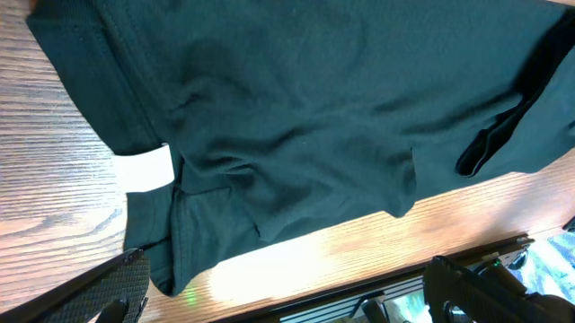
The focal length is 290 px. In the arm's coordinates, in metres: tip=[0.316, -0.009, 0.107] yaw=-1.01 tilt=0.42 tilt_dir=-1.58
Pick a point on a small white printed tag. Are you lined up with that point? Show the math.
Small white printed tag: pixel (145, 170)
Where the gripper would land: (220, 104)
Offset right in the image ≈ -0.054 m
Offset up in the image ≈ -0.036 m
Image right, in the arm's axes = (cos(yaw), sin(yaw)) = (cos(-1.01), sin(-1.01)) = (0.532, -0.847)
Image up, in the arm's axes = (-sin(yaw), cos(yaw)) = (0.847, 0.532)
Move = offset right · image right + offset up · image up = -0.054 · (0.532, -0.847) + (-0.036) · (0.847, 0.532) = (-0.059, 0.027) m
Goal = tip + move = (0.316, -0.009) + (-0.059, 0.027) = (0.257, 0.018) m
Distance to move = √((-0.059)² + 0.027²) = 0.065 m
Lined up (within 0.02 m)? 0.065 ≥ 0.02, so no
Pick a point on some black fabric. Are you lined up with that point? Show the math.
Black fabric: pixel (318, 102)
Where the gripper would land: (220, 104)
Offset right in the image ≈ 0.067 m
Offset up in the image ≈ -0.009 m
Image right, in the arm's axes = (cos(yaw), sin(yaw)) = (cos(-1.01), sin(-1.01)) = (0.532, -0.847)
Image up, in the arm's axes = (-sin(yaw), cos(yaw)) = (0.847, 0.532)
Move = offset right · image right + offset up · image up = 0.067 · (0.532, -0.847) + (-0.009) · (0.847, 0.532) = (0.028, -0.062) m
Goal = tip + move = (0.316, -0.009) + (0.028, -0.062) = (0.344, -0.071) m
Distance to move = √(0.028² + (-0.062)²) = 0.068 m
Lined up (within 0.02 m)? 0.068 ≥ 0.02, so no
